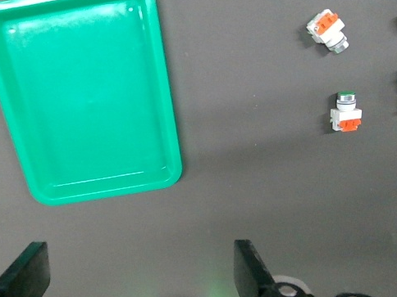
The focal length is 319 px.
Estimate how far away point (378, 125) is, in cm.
55.2
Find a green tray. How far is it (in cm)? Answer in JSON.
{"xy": [79, 89], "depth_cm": 52.1}
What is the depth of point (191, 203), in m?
0.593
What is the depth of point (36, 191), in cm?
54.7
